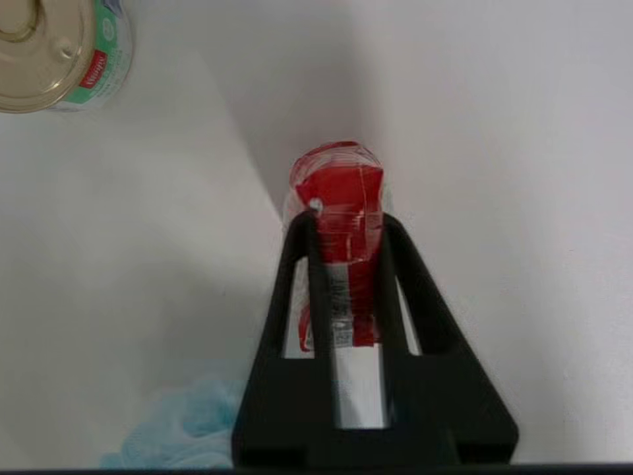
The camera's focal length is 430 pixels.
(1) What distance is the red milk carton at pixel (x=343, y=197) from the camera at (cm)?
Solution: That's 10.9 cm.
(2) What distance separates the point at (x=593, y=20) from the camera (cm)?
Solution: The point at (x=593, y=20) sits about 17.2 cm away.
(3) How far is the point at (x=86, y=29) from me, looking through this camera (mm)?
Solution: Approximately 152 mm.
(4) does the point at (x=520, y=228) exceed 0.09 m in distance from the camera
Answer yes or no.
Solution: yes
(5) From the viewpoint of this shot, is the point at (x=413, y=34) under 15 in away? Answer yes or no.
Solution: yes
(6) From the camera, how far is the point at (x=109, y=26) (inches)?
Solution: It's about 6.4 in away.
